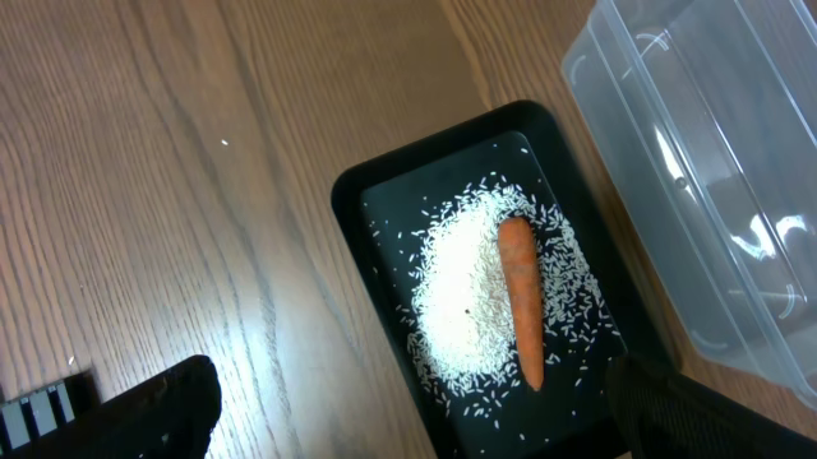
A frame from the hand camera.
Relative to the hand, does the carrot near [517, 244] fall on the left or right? My answer: right.
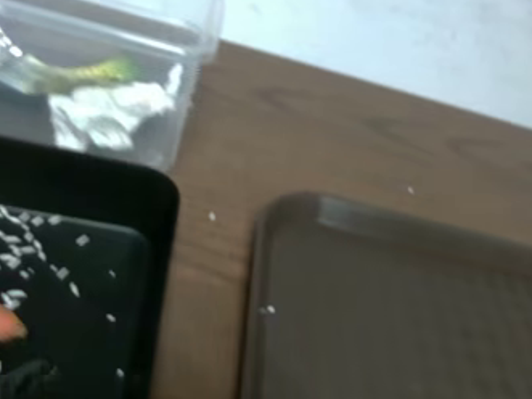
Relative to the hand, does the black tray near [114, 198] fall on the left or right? My answer: left.
